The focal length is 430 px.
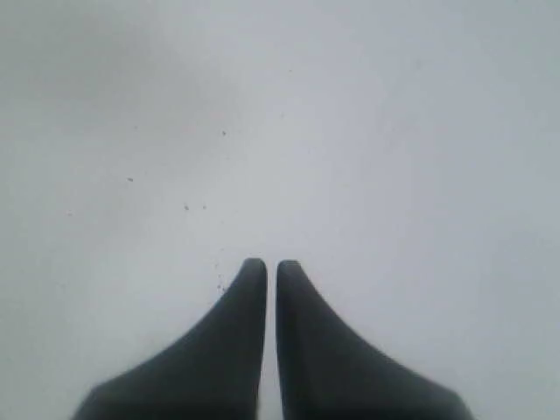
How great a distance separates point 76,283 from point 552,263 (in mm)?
757

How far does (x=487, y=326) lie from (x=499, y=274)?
0.089 meters

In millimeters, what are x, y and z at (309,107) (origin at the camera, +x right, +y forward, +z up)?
(51, 709, 137)

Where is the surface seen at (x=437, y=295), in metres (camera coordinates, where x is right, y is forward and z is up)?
(0.266, 0.727, -0.176)

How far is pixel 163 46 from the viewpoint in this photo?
0.676m

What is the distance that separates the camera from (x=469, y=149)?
2.377 ft

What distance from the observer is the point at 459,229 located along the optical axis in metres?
0.724

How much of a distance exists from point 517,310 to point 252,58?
610mm

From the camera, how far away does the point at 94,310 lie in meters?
0.608

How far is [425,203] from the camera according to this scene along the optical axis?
28.27 inches

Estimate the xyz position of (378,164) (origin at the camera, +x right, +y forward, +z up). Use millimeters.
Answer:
(165, 712, 43)

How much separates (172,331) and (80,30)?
46.4 cm

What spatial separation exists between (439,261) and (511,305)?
14.7 cm

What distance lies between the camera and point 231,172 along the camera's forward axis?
67.9cm

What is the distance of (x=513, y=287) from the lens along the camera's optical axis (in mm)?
732

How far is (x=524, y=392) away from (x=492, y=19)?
62.7 centimetres

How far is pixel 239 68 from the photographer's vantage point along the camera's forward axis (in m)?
0.702

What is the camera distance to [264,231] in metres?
0.681
